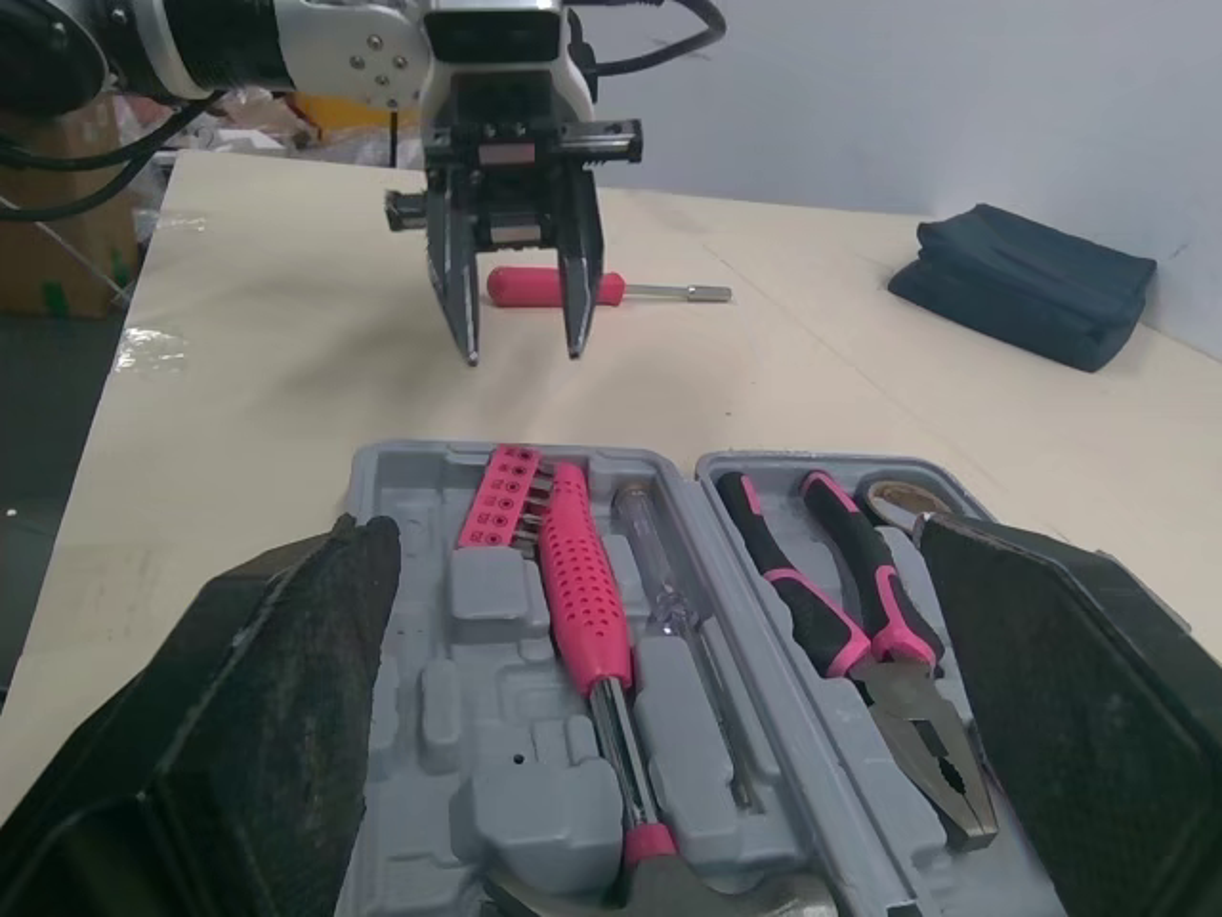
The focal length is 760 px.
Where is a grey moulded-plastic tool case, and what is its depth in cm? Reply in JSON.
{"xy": [489, 774], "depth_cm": 17.6}
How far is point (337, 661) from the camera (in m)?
0.077
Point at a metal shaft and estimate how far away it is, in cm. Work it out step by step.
Pixel: (613, 726)
Edge pixels: (600, 681), (643, 824)
Size in the image = sqrt((643 - 600)^2 + (824 - 681)^2) = 149 px
Physical size: about 3.9 cm
Depth = focal length * physical size / size in the image = 760 * 3.9 / 149 = 19.9 cm
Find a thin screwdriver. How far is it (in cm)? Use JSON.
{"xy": [516, 287], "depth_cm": 44.2}
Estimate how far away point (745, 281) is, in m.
0.577
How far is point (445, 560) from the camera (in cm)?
24.2
